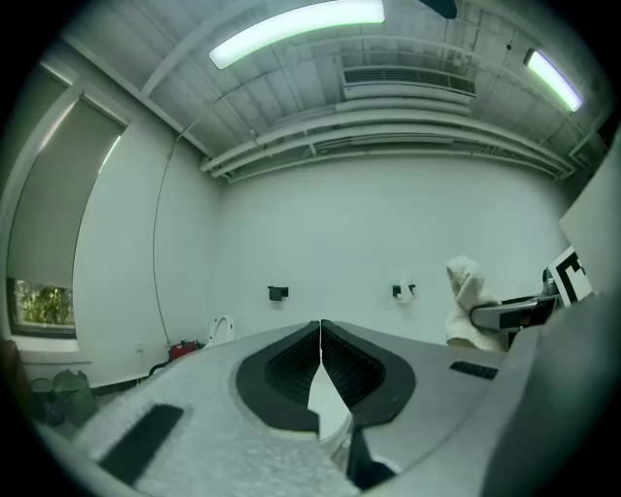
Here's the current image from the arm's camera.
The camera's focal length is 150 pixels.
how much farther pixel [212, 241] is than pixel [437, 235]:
2.0 ft
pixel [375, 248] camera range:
4.1 ft
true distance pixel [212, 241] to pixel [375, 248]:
6.4 ft
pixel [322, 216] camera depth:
4.7 ft
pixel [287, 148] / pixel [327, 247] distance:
3.7 ft
